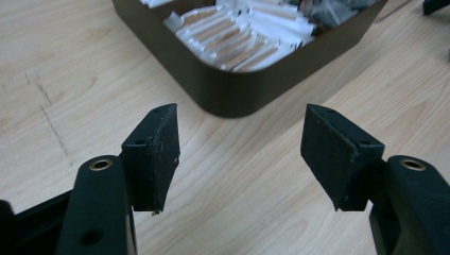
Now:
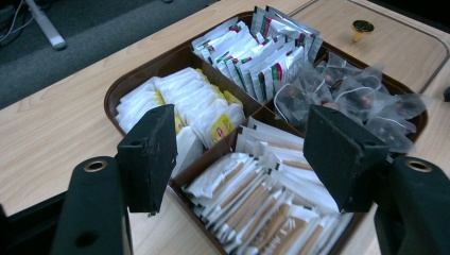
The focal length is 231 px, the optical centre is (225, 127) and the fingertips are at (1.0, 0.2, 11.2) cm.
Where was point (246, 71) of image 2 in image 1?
out of view
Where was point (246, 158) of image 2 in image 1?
[221, 7]
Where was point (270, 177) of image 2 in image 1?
[239, 18]
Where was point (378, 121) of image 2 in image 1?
out of view
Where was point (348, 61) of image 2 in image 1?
out of view
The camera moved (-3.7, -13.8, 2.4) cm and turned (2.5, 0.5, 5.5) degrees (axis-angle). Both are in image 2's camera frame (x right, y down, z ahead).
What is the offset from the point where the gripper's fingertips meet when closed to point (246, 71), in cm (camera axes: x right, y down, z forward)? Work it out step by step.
Same point in image 1: out of view, so can't triangulate
Estimated depth ≈ 25.7 cm
Right of the camera = (x - centre x) · depth / focal length = (246 - 225) · 25.7 / 231 = 2.3 cm
Down from the camera = (y - centre y) · depth / focal length = (71 - 127) · 25.7 / 231 = -6.2 cm
Offset = (right, down, depth) - fingertips = (2.3, -6.2, 25.7) - (1.0, 0.2, 11.2) = (1.3, -6.4, 14.5) cm
Would closing now pinch that exact spot? no
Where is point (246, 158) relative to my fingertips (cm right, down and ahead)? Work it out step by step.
Same point in image 1: (221, 7)
Lens distortion: small
Without the rotation = (221, 7) rotated by (-2.5, -0.5, -5.5) degrees = (208, 20)
Parallax in y = 20 - 158 = -138 px
Pixels from centre = 20 - 127 = -107 px
Depth = (focal length · move down - pixels from centre · move ahead) / parallax = (231 · (-13.8) - (-107) · 2.4) / (-138) = (-3187.8 - (-256.8)) / (-138) = -2931 / (-138) = 21.2 cm
Right of the camera = (x - centre x) · depth / focal length = (246 - 225) · 21.2 / 231 = 1.9 cm
Down from the camera = (y - centre y) · depth / focal length = (158 - 127) · 21.2 / 231 = 2.8 cm
Offset = (right, down, depth) - fingertips = (1.9, 2.8, 21.2) - (1.0, 0.2, 11.2) = (0.9, 2.6, 10.0) cm
Would closing now pinch that exact spot? no
